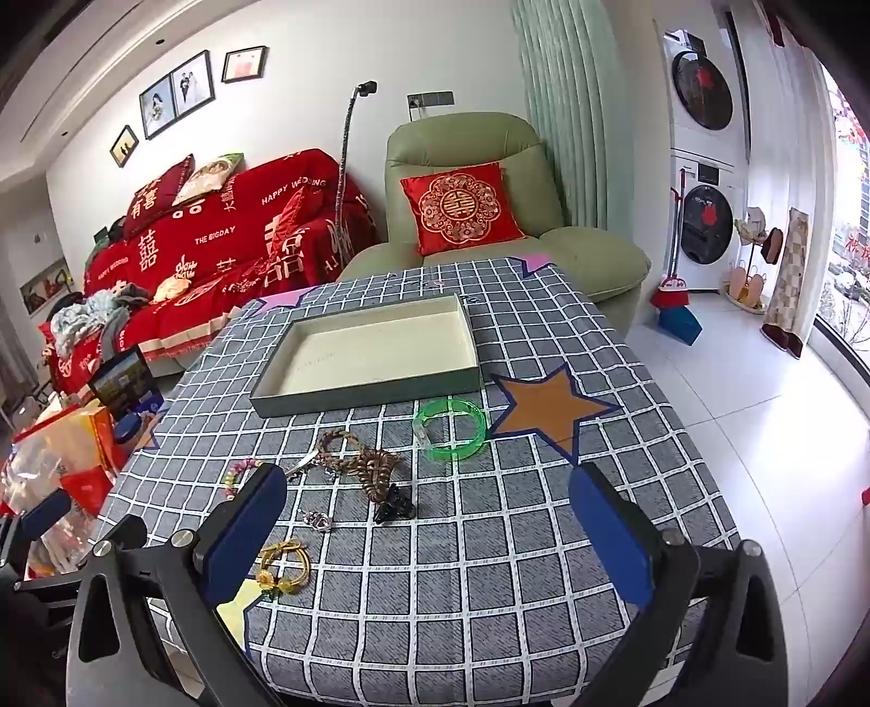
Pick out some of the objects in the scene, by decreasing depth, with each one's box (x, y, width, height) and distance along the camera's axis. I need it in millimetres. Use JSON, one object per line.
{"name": "red sofa", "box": [41, 149, 335, 245], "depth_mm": 1555}
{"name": "blue dustpan", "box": [658, 306, 44, 40], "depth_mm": 1292}
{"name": "red cushion", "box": [267, 185, 57, 70], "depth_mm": 1192}
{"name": "red cushion", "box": [401, 163, 123, 93], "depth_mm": 1156}
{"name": "green armchair", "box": [340, 112, 310, 223], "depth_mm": 835}
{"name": "green bracelet", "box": [412, 399, 75, 62], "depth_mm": 373}
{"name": "silver ring", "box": [302, 511, 30, 22], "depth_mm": 276}
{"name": "yellow bracelet", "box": [256, 539, 54, 59], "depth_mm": 223}

